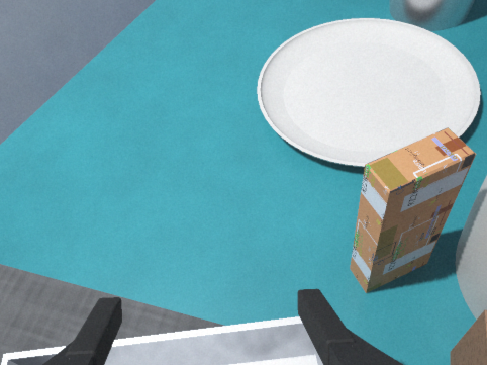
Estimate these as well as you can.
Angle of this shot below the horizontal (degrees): 55°
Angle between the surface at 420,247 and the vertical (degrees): 0°
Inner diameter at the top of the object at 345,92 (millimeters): 149 mm
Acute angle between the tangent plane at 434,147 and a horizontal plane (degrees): 0°
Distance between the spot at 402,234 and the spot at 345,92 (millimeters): 157 mm
